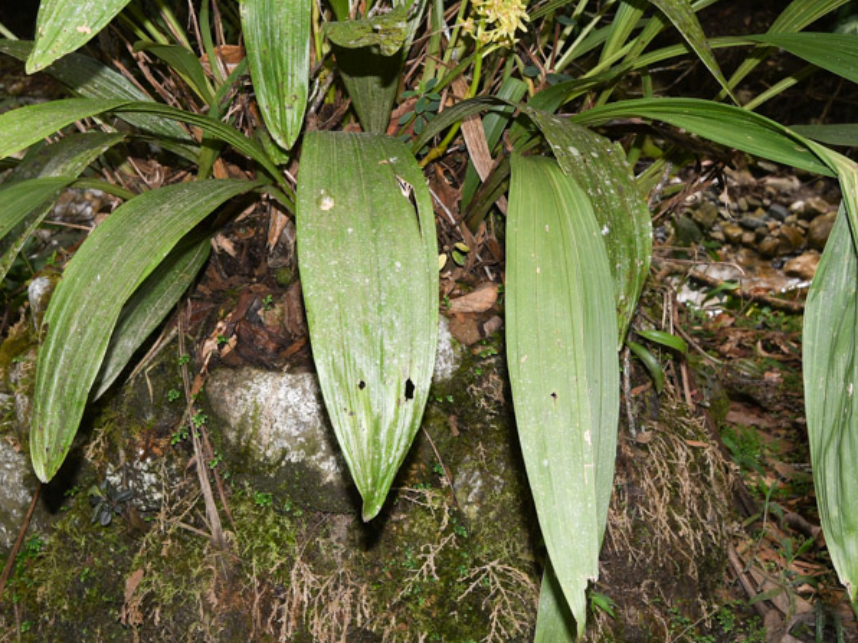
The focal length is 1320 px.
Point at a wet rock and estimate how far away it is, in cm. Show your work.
Pixel: (282, 435)
Endpoints: (225, 368), (349, 511)
Apparent size = sqrt((349 - 225)^2 + (511 - 368)^2) = 189 px
True size: about 19.5 cm
Depth = focal length * true size / apparent size = 1320 * 19.5 / 189 = 136.2 cm
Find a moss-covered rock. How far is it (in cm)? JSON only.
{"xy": [351, 580], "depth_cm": 132.6}
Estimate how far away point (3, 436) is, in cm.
151.7
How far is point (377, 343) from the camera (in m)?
1.010
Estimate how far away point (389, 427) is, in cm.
99.0
